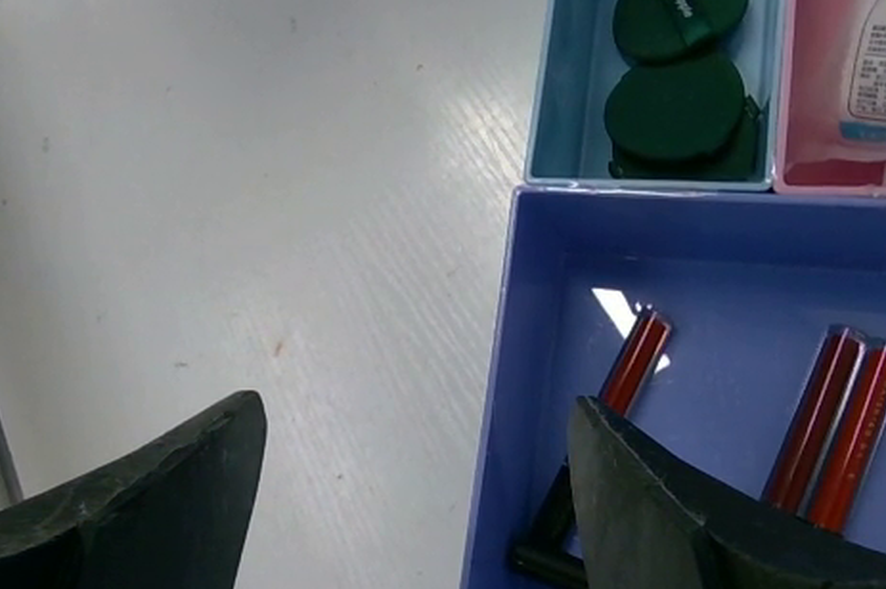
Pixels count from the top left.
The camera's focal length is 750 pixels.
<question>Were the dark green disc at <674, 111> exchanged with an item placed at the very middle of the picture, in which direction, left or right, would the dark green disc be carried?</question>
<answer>Left</answer>
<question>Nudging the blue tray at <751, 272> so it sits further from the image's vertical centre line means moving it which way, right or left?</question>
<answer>Right</answer>
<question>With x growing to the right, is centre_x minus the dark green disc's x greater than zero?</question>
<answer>No</answer>
